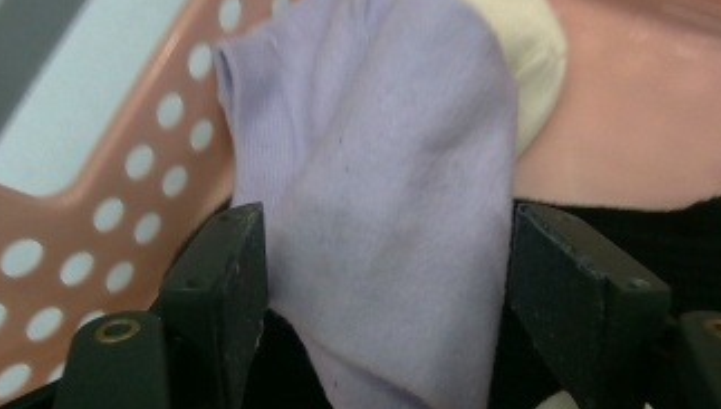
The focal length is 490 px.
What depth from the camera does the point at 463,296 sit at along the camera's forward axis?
0.295 feet

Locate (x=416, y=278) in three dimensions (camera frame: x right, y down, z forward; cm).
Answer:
(1.0, 1.3, 8.9)

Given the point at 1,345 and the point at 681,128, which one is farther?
the point at 681,128

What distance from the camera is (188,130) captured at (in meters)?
0.13

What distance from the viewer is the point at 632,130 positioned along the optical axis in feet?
0.45

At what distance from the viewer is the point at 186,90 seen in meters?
0.12

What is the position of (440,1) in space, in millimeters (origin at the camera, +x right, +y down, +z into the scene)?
(17, -44, 105)

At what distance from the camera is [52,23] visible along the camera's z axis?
0.297ft

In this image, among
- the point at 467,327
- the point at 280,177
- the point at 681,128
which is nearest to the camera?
the point at 467,327

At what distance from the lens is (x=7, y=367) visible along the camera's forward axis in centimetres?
11.1

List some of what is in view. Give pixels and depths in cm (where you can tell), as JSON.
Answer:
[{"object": "lilac sock", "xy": [382, 148]}, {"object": "cream sock", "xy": [516, 23], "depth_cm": 12.7}]

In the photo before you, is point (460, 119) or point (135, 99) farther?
point (135, 99)

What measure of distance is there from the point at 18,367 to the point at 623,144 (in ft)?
0.55

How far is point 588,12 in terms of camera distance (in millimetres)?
147

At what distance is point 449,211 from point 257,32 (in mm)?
77

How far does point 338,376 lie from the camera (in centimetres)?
8.9

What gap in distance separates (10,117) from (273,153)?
5.2cm
